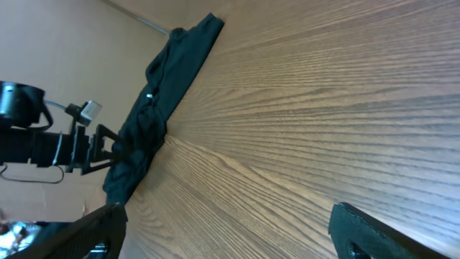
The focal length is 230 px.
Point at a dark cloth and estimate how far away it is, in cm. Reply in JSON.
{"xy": [173, 69], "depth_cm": 64.7}
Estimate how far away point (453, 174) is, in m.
0.169
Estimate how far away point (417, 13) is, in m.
0.231
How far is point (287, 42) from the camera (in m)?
0.364
